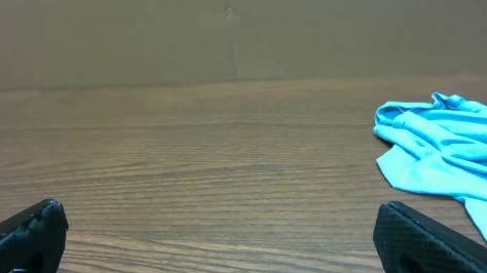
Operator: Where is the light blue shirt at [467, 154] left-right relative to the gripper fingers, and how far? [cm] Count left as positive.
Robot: -26.1
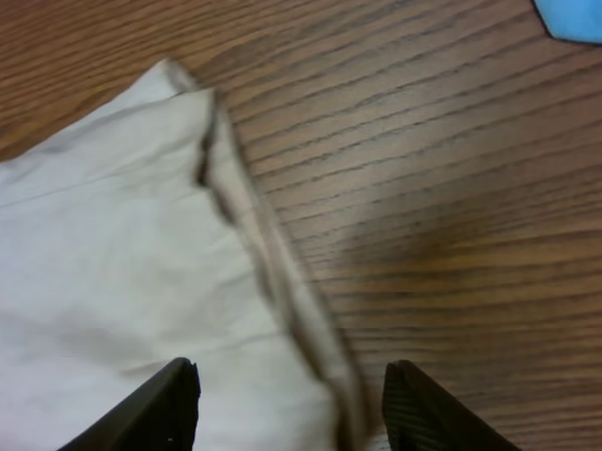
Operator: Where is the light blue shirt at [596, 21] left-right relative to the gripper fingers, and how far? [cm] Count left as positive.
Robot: -12.4
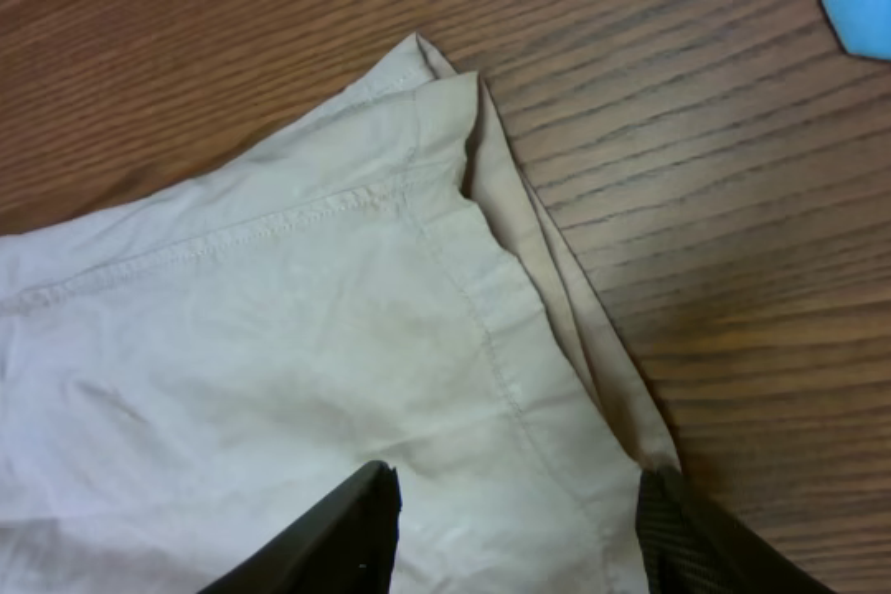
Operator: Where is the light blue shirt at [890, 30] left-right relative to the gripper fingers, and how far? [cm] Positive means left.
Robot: -11.9
